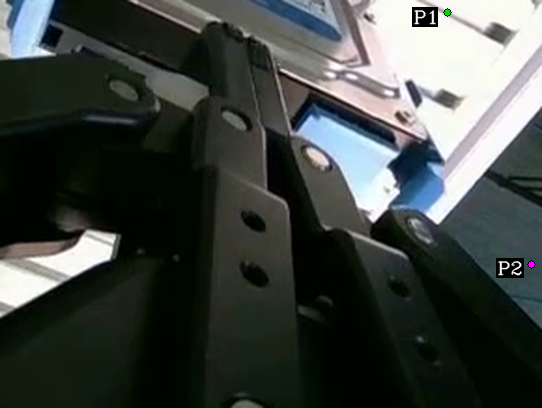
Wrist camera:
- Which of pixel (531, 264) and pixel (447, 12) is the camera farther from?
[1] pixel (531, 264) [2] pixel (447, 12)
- 1
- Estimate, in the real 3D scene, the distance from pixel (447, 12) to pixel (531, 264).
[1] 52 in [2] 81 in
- 1
